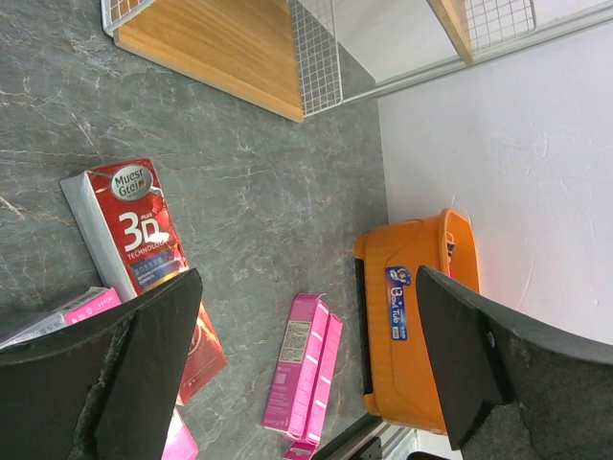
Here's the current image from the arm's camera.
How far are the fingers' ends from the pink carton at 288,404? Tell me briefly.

The Euclidean distance from the gripper fingertips to the pink carton at 288,404 is 33.2 cm.

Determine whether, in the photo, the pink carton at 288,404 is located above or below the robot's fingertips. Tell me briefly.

In the photo, the pink carton at 288,404 is below the robot's fingertips.

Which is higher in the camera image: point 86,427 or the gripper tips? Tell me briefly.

In the camera image, the gripper tips appear higher than point 86,427.

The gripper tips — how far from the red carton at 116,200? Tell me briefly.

Distance from the claw tips to the red carton at 116,200 is estimated at 19.6 cm.

